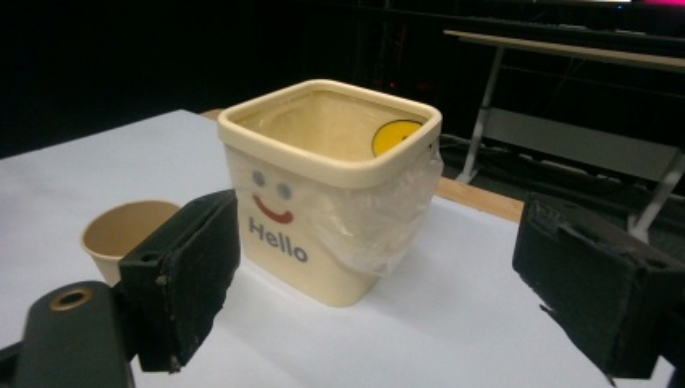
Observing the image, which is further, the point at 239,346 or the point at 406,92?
the point at 406,92

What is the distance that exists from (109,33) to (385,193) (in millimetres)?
871

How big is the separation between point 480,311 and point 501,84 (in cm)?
177.7

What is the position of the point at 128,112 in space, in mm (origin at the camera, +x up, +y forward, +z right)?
(212, 892, -544)

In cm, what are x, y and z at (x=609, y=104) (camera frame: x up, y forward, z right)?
(42.8, 163.7, 126.7)

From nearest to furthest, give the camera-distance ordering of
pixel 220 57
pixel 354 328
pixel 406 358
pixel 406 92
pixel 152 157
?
pixel 406 358 → pixel 354 328 → pixel 152 157 → pixel 220 57 → pixel 406 92

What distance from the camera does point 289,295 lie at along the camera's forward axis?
1.059 feet

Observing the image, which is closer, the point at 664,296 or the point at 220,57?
the point at 664,296

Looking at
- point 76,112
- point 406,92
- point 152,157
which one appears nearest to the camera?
point 152,157

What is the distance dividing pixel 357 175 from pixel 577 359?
233 millimetres

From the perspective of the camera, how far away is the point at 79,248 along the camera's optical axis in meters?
0.360

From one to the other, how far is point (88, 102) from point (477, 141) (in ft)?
5.066

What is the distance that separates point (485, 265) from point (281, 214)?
8.84 inches

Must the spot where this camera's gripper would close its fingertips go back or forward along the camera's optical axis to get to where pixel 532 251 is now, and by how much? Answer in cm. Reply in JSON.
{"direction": "back", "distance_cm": 2.5}

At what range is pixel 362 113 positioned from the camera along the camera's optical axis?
0.378 metres

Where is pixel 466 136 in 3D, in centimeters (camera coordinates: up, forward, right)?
(34.0, 203.7, 72.8)

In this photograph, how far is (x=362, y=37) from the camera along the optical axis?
63.21 inches

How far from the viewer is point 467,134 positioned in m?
2.030

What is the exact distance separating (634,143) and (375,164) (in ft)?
5.606

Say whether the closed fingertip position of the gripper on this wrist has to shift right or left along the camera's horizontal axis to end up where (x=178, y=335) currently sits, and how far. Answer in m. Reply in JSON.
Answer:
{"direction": "left", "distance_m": 0.041}

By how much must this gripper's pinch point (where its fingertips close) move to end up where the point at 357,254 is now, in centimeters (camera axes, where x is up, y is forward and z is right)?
(-3.6, 15.1, 0.4)

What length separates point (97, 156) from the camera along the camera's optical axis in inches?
20.91

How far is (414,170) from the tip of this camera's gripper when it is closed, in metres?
0.179

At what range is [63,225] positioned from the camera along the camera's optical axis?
389 mm

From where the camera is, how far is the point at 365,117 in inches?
14.83

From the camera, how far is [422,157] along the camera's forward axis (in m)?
0.292

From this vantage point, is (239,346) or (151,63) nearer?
(239,346)
